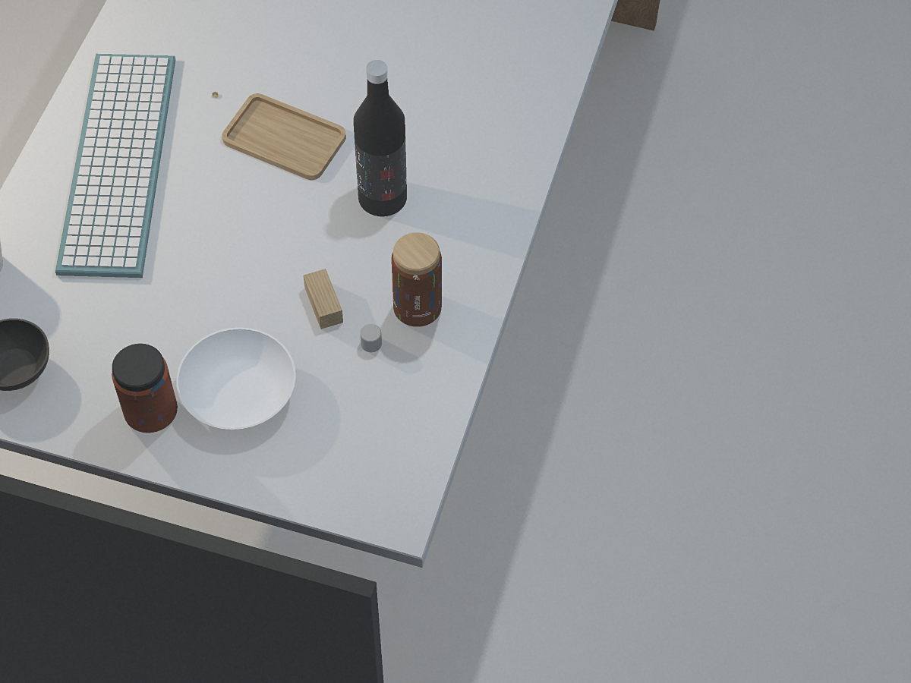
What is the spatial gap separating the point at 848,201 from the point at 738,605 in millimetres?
929

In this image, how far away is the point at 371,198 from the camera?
260.0 centimetres

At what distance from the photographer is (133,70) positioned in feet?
9.072

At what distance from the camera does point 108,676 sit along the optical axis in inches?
96.75

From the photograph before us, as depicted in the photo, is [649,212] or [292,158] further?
[649,212]

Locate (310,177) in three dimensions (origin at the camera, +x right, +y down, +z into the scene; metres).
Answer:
(-0.228, -0.256, 2.666)

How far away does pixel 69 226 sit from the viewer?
2.598 metres

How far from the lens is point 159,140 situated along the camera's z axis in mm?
2693

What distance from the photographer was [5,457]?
3106mm

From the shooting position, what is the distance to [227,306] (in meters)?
2.543

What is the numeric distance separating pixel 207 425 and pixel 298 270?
0.294 meters

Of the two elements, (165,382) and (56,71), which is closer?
(165,382)

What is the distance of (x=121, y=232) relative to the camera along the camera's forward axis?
2.593 m

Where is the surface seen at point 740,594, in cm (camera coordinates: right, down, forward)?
(49.8, 44.2, 297.4)

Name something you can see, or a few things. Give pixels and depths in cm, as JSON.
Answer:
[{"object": "block", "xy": [323, 298], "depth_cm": 251.2}, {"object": "jar", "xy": [417, 279], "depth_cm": 241.5}]

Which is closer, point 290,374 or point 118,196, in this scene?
point 290,374

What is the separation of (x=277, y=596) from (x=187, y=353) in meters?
0.563

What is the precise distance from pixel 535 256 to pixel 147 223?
978 millimetres
